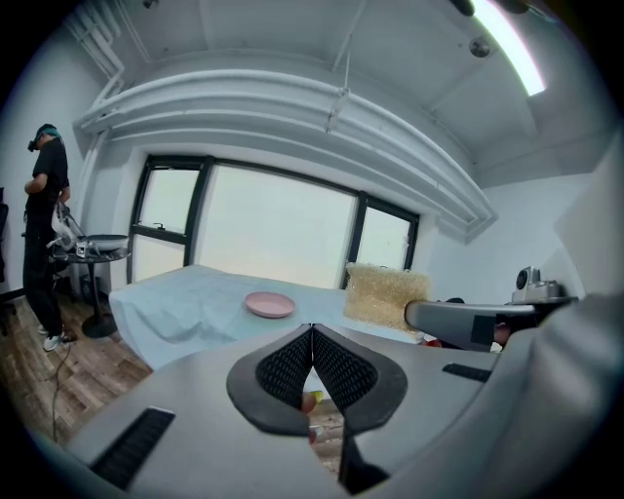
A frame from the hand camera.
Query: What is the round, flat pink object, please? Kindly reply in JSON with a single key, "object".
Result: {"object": "plate"}
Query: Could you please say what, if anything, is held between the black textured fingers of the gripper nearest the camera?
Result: Nothing, the fingers are closed together
Query: For this image, is the camera closer to the sponge seen at (x=387, y=295) or not, when compared with the plate seen at (x=270, y=304)? (yes/no)
Result: Yes.
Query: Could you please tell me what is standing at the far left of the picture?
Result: A person in dark clothes
